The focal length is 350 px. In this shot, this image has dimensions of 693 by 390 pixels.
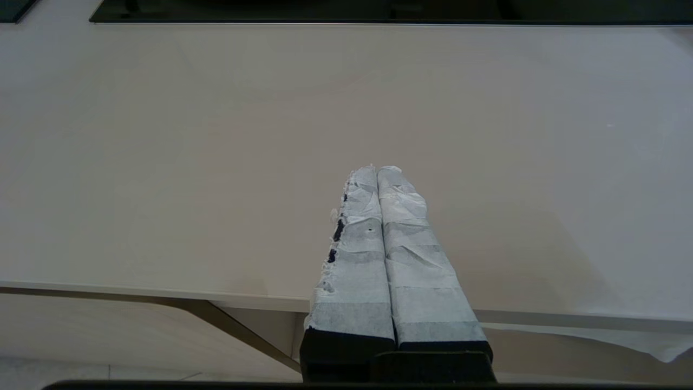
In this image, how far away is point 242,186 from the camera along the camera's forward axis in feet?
0.87

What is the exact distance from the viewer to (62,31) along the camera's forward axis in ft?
1.22

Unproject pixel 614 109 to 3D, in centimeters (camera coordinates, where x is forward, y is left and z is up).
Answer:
(29.7, -22.8, 7.7)

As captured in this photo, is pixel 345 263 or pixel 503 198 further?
pixel 503 198

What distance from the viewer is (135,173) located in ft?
0.90

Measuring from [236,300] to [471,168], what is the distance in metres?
0.19

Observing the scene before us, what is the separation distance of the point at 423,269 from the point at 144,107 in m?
0.31

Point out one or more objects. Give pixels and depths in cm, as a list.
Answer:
- table (162, 162): 27.9 cm

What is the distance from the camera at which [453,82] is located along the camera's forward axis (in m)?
0.32

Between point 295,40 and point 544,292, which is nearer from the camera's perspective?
point 544,292

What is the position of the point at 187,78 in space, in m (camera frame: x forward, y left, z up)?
(0.330, 0.151, 0.115)

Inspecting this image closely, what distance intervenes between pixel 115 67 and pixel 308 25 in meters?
0.20

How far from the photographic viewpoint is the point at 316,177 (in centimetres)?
26.9

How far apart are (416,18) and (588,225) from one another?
264mm

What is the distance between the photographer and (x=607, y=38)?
348mm

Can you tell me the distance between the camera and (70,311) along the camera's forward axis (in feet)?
0.81

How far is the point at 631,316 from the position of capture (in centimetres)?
20.9

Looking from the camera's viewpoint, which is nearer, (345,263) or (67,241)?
(345,263)
